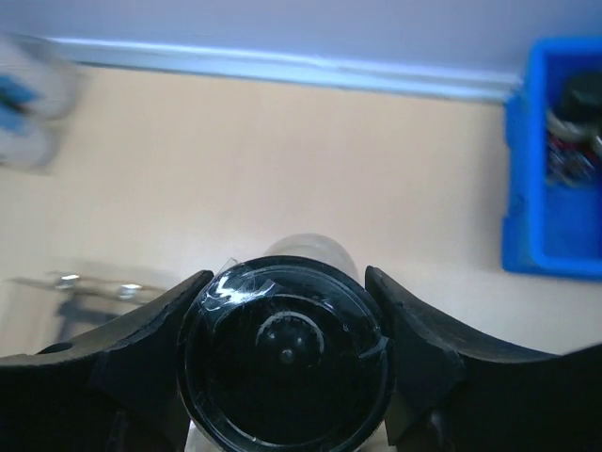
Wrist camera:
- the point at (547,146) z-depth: 12 inches
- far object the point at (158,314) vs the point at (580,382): the point at (158,314)
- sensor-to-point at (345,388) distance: 4 inches
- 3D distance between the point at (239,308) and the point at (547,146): 12 inches
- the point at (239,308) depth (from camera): 4 inches
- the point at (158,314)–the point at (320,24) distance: 15 inches
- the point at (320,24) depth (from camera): 15 inches
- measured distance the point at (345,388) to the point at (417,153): 13 inches
